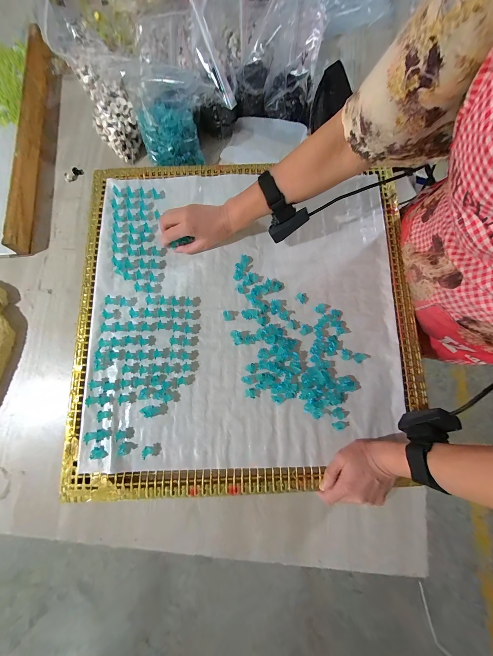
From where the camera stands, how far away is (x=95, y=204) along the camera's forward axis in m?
0.441

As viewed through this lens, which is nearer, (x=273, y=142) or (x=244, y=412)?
(x=244, y=412)

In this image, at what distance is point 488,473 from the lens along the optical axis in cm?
22.4

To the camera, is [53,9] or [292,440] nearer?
[292,440]

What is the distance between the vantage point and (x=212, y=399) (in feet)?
1.293

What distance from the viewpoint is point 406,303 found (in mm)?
416

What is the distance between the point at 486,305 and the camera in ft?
0.865

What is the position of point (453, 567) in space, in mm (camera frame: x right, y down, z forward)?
(1007, 1165, 1107)

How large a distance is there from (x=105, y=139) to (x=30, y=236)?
0.261m

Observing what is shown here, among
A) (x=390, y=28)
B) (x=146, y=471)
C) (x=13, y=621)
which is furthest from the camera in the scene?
(x=13, y=621)

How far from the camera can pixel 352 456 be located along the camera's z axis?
0.346 metres

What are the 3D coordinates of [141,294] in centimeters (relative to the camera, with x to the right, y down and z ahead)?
(-19.6, -6.3, 42.8)

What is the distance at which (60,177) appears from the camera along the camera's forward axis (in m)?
0.504

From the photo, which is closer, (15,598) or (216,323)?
(216,323)

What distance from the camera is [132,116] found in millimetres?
470

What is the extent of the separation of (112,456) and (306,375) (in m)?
0.347

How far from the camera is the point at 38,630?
91.5 cm

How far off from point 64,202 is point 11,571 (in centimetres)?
157.2

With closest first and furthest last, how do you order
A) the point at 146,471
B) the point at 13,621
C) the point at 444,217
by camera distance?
1. the point at 444,217
2. the point at 146,471
3. the point at 13,621

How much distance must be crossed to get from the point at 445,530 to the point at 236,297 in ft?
5.704

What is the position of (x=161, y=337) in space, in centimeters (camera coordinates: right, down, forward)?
(-15.4, 1.7, 41.4)

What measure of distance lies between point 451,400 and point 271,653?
125.2 cm

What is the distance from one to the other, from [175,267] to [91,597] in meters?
1.528
